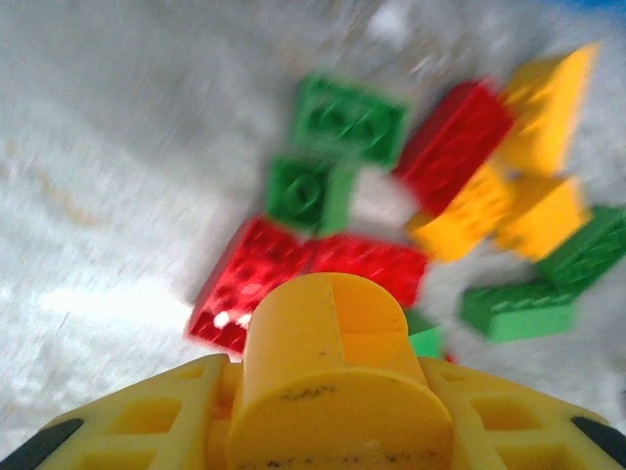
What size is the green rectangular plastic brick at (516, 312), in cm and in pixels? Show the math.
True span ≈ 6.8 cm
Endpoints: (461, 318), (575, 306)
Span in the image = √((575 - 461)² + (318 - 306)²) = 115 px
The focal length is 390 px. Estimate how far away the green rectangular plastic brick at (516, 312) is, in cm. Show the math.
Distance = focal length · true span / span in the image = 390 · 6.8 / 115 = 23.1 cm
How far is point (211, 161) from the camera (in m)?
0.175
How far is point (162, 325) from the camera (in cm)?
18.7
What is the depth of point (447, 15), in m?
0.194
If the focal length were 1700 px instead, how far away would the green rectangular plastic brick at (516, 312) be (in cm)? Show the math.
Distance = focal length · true span / span in the image = 1700 · 6.8 / 115 = 100.5 cm
